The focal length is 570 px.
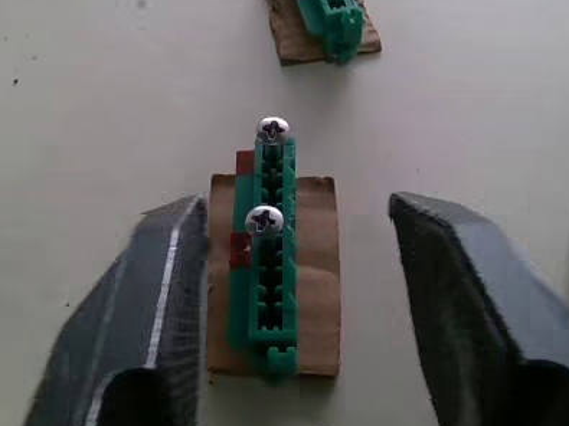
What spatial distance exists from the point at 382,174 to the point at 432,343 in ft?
0.187

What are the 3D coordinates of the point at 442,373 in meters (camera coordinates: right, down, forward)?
(0.021, 0.022, 0.078)

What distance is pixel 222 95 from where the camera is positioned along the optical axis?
0.147m

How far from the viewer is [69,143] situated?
0.137m

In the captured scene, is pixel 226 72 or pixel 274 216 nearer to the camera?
pixel 274 216

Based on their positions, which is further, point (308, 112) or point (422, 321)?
point (308, 112)

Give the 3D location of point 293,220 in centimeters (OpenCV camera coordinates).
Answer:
(0.2, 0.1, 10.7)

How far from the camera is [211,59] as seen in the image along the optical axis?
15.4 cm

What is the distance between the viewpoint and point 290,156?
11.4 cm

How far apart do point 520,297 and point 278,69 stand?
0.103 m

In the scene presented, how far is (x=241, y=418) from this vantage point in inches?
4.11

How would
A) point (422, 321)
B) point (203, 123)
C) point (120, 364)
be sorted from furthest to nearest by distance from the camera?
point (203, 123) → point (422, 321) → point (120, 364)

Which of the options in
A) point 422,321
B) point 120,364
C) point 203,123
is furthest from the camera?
point 203,123

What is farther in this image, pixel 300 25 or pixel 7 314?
pixel 300 25

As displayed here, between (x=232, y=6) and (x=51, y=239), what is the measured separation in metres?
0.088

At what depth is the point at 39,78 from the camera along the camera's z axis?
0.148 metres

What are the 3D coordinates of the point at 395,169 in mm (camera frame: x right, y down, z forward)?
(26, -10, 133)

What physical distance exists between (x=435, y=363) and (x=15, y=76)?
0.130 meters

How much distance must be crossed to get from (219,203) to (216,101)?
3.5 centimetres

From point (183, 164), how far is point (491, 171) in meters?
0.072

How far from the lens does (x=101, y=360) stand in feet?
0.199

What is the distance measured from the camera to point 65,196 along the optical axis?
0.129 m

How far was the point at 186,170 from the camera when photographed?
5.27 inches
